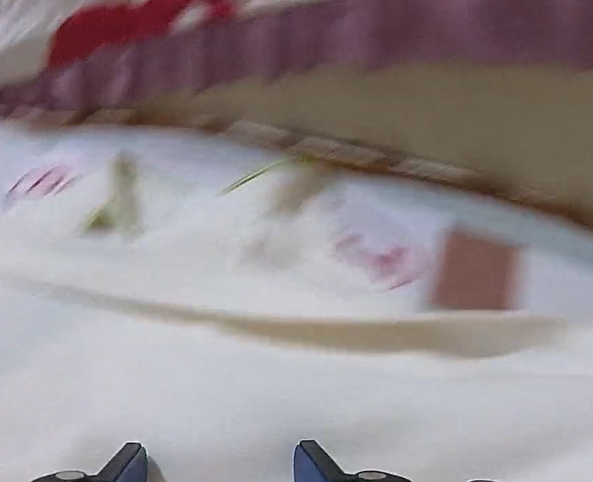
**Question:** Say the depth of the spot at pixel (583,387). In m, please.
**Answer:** 0.200 metres

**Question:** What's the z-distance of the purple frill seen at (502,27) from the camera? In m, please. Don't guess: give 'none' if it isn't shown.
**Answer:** 0.254 metres

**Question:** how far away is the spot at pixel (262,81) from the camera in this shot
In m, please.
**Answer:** 0.342 metres

